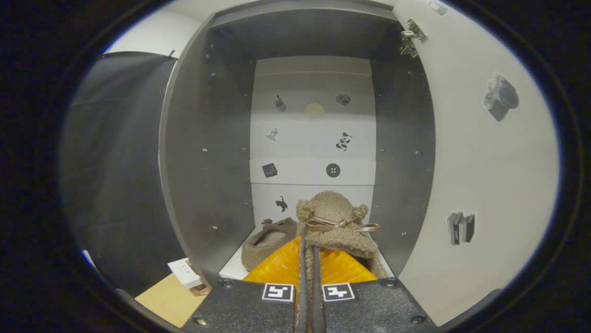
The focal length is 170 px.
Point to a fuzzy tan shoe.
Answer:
(339, 226)

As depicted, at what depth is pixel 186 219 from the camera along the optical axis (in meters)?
0.211

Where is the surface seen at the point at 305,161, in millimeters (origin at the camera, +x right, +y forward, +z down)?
(26, 458, -15)

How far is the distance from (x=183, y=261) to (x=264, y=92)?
0.772 meters

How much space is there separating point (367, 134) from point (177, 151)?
1.428ft

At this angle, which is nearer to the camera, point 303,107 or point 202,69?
point 202,69

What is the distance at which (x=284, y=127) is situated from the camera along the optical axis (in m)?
0.457

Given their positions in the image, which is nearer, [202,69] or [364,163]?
[202,69]

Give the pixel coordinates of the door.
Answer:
(485, 190)

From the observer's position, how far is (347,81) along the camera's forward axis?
425 millimetres

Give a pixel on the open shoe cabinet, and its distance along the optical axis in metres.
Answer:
[206, 153], 0.273 metres

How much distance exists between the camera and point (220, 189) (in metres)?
0.320

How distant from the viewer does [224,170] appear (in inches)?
13.21

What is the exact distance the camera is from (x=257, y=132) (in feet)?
1.525

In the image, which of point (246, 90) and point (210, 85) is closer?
point (210, 85)

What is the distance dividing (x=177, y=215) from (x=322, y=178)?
0.360 m

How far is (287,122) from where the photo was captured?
1.492ft

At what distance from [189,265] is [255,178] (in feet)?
1.639

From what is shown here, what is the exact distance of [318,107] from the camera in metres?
0.443

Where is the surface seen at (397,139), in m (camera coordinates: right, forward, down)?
(0.203, 0.300, -0.065)
